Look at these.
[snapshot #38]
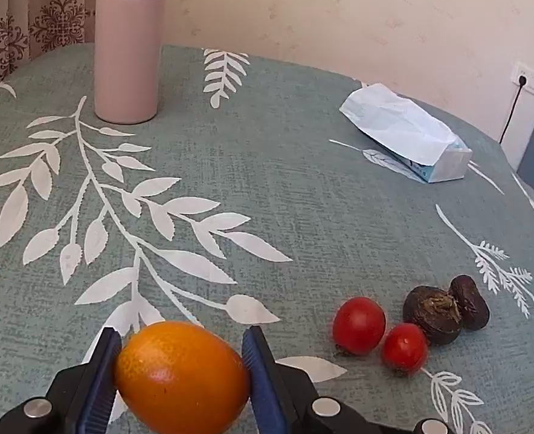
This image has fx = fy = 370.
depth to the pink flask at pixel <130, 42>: 28.5 centimeters
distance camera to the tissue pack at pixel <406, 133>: 36.6 centimeters
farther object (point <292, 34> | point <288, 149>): Point <292, 34>
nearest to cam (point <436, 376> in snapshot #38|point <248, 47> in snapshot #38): Point <436, 376> in snapshot #38
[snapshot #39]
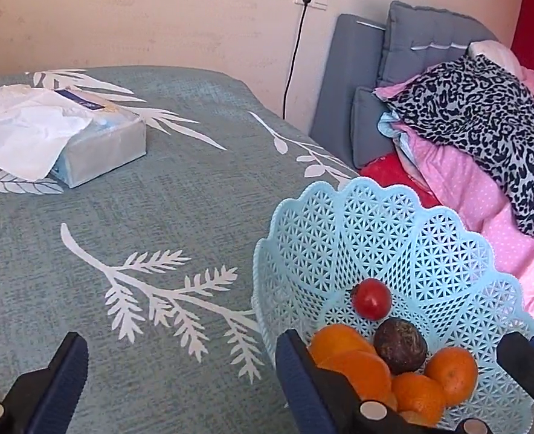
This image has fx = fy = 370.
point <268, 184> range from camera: 35.6 centimeters
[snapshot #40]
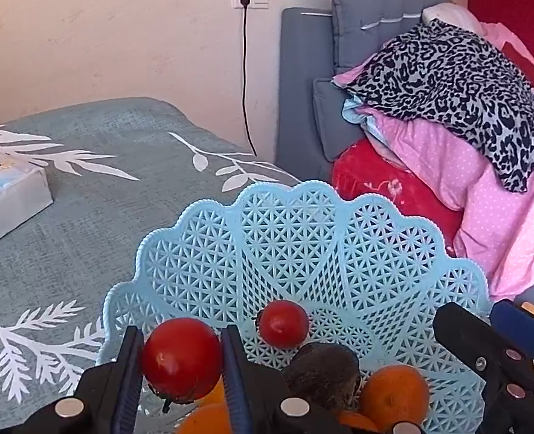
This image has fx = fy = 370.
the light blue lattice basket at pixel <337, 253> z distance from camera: 24.9 centimeters
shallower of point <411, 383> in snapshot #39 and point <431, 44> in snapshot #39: Point <411, 383> in snapshot #39
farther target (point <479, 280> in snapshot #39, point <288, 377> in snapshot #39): Point <479, 280> in snapshot #39
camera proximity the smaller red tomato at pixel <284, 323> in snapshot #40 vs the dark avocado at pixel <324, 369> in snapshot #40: The dark avocado
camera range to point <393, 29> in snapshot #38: 103.2 centimeters
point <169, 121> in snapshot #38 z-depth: 34.7 centimeters
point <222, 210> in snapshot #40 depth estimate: 22.9 centimeters
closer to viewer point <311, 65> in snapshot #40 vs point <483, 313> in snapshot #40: Point <483, 313> in snapshot #40
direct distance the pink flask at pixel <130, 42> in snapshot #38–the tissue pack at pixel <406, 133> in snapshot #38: 28.1 centimeters
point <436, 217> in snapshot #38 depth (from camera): 32.5 centimeters
